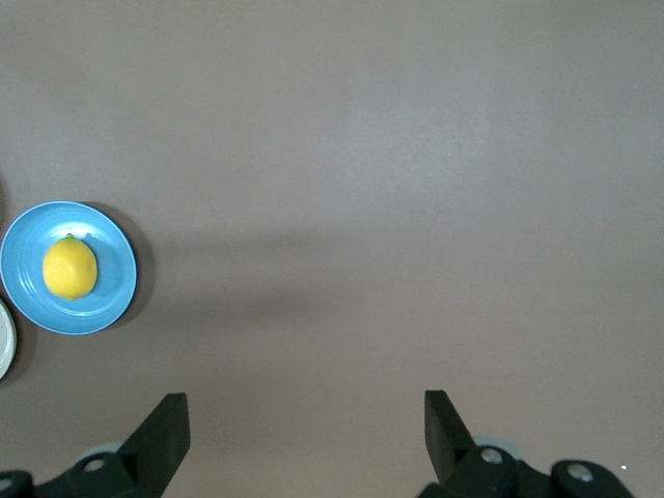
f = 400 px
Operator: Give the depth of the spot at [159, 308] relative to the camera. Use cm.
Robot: The depth is 61.8 cm.
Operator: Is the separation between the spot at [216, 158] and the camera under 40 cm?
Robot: No
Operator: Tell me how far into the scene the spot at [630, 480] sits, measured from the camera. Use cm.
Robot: About 64.7 cm.
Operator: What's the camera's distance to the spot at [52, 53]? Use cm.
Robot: I'd say 56.0 cm.
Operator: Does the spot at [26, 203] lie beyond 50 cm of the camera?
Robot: Yes
